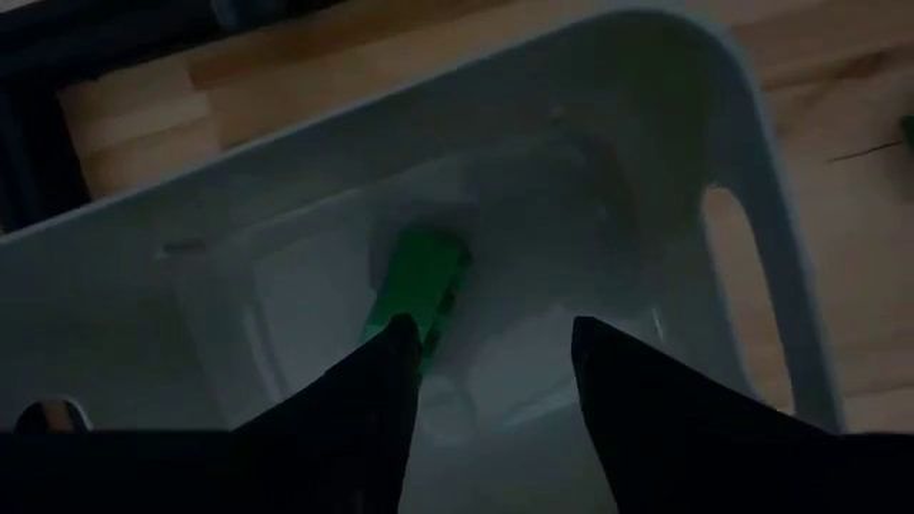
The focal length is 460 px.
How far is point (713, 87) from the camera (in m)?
0.09
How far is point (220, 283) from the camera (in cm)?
18.2
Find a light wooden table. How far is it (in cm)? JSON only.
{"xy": [329, 52], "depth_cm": 16.7}
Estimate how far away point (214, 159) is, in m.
0.09
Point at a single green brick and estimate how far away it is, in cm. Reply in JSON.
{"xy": [416, 283], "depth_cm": 14.1}
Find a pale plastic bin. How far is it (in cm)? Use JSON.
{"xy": [743, 170], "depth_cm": 9.0}
